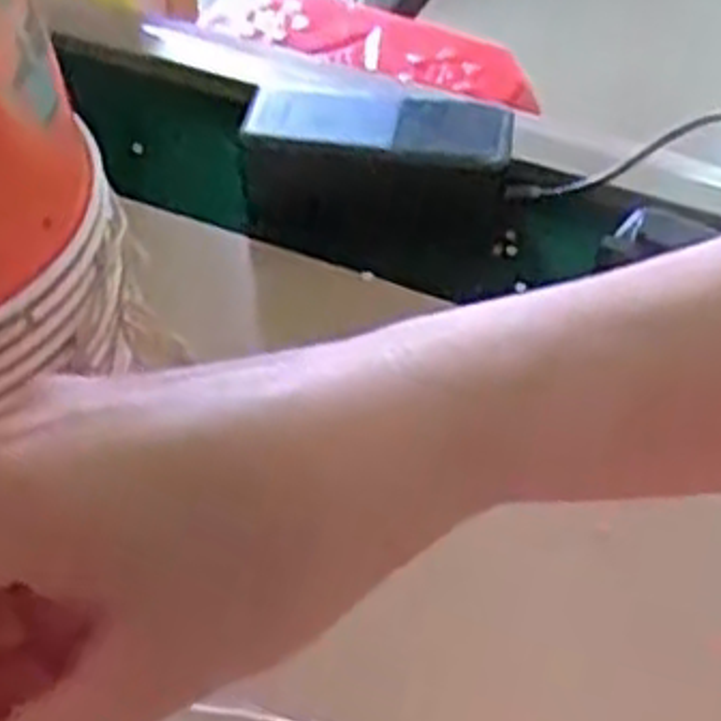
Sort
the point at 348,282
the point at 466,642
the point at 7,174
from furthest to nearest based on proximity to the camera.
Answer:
1. the point at 348,282
2. the point at 466,642
3. the point at 7,174

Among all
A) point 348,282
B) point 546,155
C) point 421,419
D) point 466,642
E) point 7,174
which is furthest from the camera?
point 546,155

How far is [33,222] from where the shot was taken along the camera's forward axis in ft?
1.245

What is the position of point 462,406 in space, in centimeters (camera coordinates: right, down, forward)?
(1.9, 0.9, 23.5)

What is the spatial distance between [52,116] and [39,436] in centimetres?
17.8

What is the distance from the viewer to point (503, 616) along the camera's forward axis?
18.14 inches

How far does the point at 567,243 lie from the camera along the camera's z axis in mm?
615

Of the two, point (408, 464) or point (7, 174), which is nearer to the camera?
point (408, 464)

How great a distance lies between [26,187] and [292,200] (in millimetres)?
267

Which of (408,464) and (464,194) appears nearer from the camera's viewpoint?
(408,464)

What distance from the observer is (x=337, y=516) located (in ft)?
0.776

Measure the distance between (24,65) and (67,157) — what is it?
0.037m

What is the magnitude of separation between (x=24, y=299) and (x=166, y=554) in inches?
6.76

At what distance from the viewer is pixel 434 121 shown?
60.7 cm

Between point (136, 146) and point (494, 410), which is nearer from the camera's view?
point (494, 410)

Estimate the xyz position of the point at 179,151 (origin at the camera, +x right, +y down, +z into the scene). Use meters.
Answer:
(-0.099, -0.114, 0.691)

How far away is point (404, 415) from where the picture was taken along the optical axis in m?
0.234

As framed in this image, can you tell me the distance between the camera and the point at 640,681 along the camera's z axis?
459 millimetres

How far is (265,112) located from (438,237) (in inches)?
4.10

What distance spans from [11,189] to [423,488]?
0.186 meters

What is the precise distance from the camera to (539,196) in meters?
0.609

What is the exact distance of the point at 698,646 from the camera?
0.465m

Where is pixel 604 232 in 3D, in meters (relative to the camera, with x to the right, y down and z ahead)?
(0.120, -0.063, 0.619)
